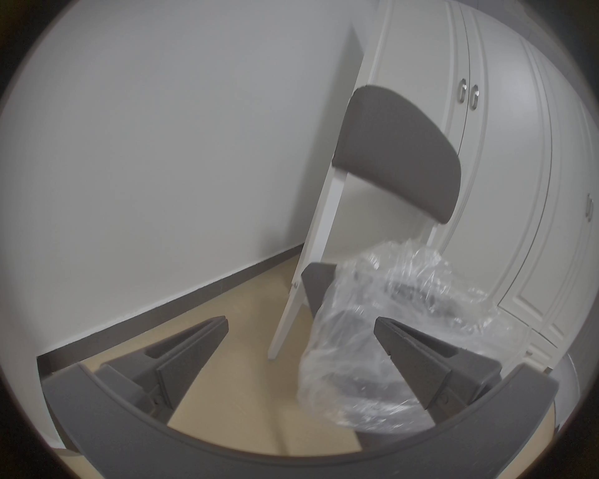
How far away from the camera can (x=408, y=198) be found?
0.963 feet

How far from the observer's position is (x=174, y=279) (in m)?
0.458

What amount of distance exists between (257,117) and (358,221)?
502mm

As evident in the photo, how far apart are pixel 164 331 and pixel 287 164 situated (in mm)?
844

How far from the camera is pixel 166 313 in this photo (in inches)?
17.68

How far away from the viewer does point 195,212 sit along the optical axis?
0.443 meters

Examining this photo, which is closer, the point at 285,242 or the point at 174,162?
the point at 174,162

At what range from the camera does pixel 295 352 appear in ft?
1.729

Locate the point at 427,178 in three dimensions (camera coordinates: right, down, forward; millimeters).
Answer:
(274, -133, 276)

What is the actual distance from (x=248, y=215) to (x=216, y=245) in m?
0.179

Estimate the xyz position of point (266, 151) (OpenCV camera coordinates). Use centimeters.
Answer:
(-12.5, -34.4, 57.1)

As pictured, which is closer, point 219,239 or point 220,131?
point 220,131

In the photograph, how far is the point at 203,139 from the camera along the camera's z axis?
359 mm

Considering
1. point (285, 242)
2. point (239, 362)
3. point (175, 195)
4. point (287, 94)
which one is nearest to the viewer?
point (175, 195)

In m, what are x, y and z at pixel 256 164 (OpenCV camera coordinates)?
(-0.158, -0.285, 0.563)

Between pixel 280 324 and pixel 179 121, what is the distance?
593mm

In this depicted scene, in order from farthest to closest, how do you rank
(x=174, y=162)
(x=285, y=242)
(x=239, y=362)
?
1. (x=285, y=242)
2. (x=239, y=362)
3. (x=174, y=162)

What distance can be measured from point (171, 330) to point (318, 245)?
0.599m

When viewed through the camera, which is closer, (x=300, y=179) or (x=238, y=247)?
(x=238, y=247)

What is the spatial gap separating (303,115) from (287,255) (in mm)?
833

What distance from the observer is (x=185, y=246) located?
0.455 m

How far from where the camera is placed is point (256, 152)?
533mm

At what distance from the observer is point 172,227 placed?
395 millimetres
